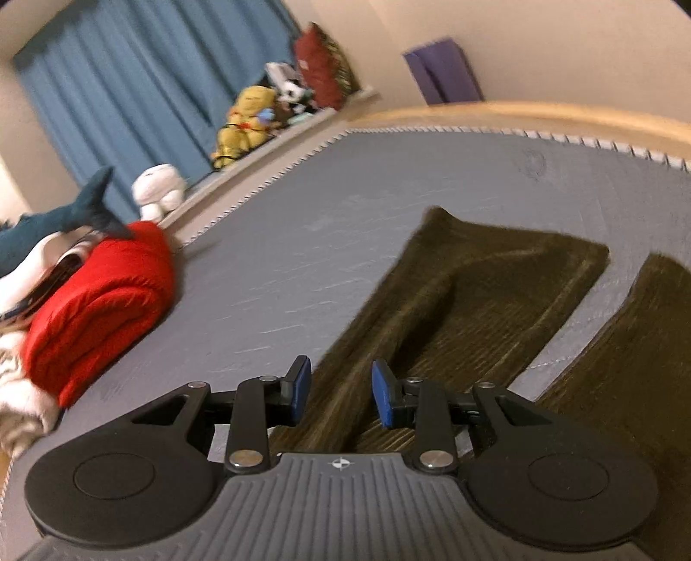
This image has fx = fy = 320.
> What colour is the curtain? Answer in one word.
Blue
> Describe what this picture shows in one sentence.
A two-fingered gripper is held over a bed with a grey sheet and dark brown fabric on it, with a pile of bedding at the left and soft toys along a ledge by a curtain.
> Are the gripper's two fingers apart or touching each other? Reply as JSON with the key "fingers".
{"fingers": "apart"}
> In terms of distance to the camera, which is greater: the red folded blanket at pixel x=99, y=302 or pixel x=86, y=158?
pixel x=86, y=158
